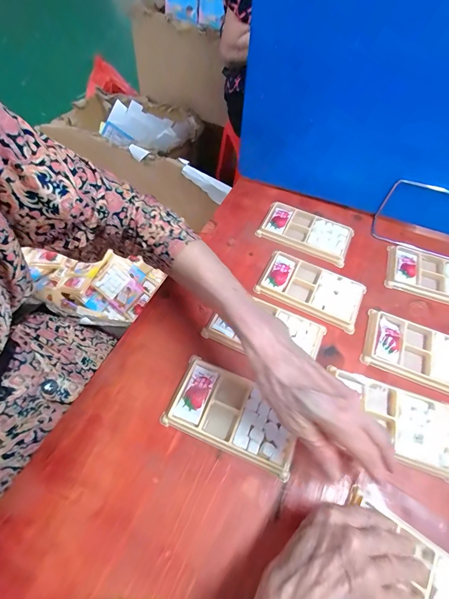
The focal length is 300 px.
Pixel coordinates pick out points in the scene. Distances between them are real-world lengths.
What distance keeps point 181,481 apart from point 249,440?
2.96 inches

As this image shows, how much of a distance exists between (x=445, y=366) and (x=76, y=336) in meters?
0.471

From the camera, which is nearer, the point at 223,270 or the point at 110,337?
the point at 223,270

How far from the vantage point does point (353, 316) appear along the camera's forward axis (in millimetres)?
385

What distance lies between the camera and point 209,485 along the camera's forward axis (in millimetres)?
286

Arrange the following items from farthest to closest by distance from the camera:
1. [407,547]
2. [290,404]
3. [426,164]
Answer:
[426,164]
[407,547]
[290,404]

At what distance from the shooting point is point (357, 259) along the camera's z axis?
469mm

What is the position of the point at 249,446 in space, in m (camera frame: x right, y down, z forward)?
(0.025, 0.147, 0.300)

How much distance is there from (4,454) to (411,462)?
1.317 feet

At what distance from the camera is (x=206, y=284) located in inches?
11.03

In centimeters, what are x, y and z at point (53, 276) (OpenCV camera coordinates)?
(-38.0, -5.0, 66.8)

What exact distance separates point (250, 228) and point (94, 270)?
392 mm

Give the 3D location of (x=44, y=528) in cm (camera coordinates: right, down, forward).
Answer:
(-15.9, 20.2, 26.4)

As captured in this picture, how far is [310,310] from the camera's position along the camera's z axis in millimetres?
393

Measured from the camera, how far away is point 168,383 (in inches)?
13.33

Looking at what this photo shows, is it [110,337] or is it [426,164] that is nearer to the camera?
[426,164]

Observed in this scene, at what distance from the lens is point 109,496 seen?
277 mm

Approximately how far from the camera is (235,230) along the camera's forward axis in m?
0.472

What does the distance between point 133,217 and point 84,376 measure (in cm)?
20.2

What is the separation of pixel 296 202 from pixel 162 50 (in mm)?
1202

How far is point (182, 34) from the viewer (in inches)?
45.78

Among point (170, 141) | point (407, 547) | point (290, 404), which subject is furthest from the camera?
point (170, 141)

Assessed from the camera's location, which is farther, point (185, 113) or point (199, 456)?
point (185, 113)
